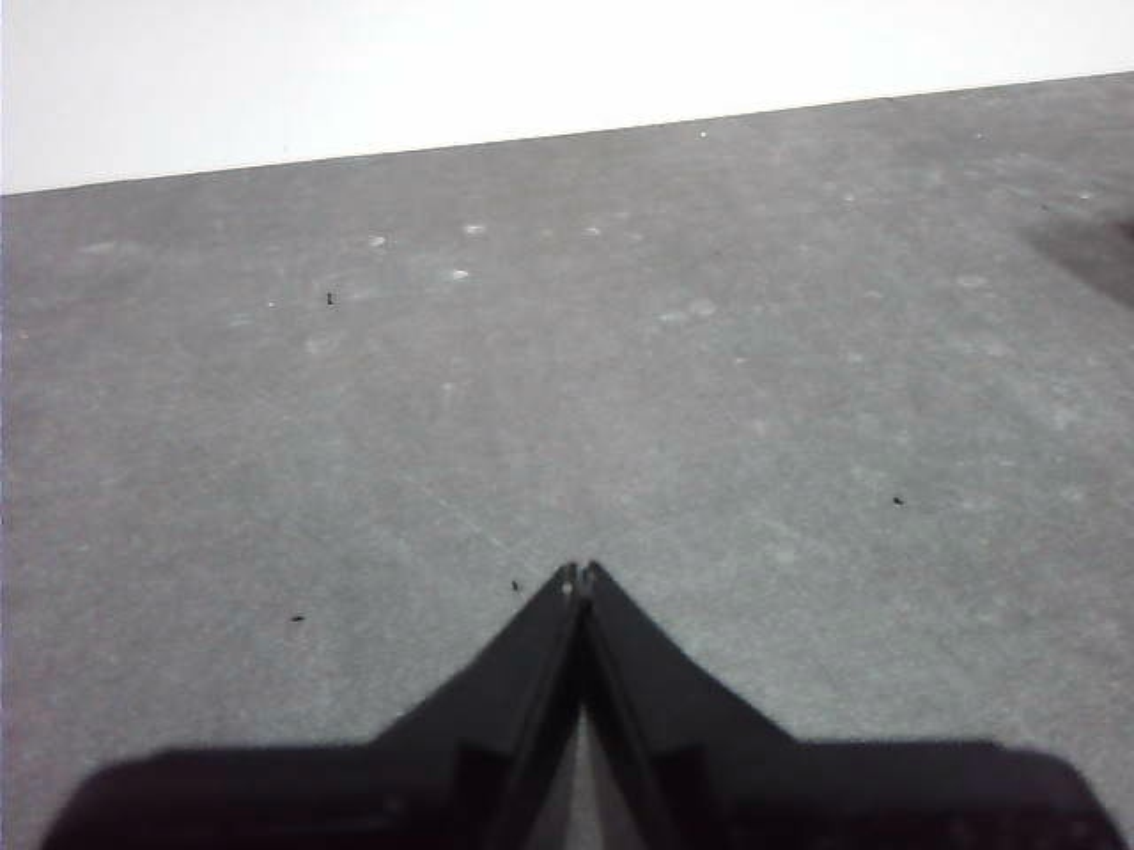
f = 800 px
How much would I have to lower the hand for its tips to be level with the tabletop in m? The drop is 0.106 m.
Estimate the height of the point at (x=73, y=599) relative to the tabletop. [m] It's 0.000 m up.
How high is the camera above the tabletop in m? It's 0.205 m up.
